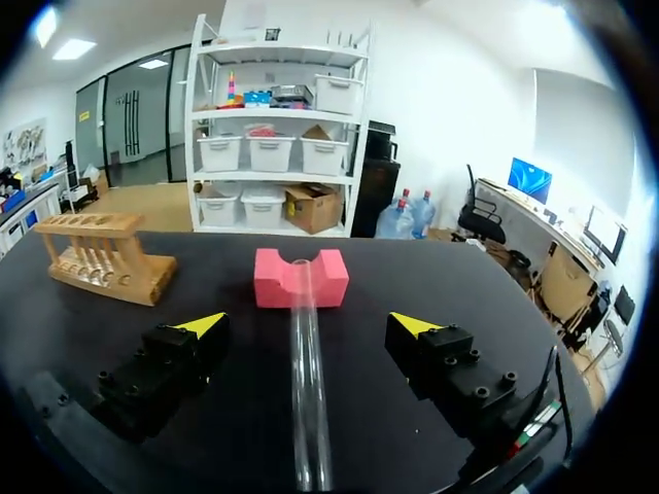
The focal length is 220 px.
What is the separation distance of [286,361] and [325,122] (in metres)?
1.81

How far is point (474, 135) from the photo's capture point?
165.6 cm

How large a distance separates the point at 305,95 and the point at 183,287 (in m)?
1.49

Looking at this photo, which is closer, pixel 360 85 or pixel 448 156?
pixel 360 85

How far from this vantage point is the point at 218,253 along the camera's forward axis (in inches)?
10.00

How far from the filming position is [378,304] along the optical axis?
21.1cm

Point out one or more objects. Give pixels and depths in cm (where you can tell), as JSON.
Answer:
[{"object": "pink block", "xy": [328, 286], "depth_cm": 18.7}, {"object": "test tube", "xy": [306, 391]}]

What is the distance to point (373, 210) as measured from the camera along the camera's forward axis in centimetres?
171.6

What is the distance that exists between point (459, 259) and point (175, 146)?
142.31 inches

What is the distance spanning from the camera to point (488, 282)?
25.6cm

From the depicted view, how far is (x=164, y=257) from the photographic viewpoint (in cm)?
20.6

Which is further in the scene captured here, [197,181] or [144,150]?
[144,150]

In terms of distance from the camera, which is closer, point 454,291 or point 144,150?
point 454,291

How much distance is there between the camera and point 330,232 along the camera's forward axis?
1.63 metres

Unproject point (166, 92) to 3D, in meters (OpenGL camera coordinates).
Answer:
(-2.210, 2.193, -2.083)

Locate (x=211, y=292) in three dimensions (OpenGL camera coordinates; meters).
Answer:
(-0.104, -0.053, -0.196)

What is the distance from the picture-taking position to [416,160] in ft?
6.06
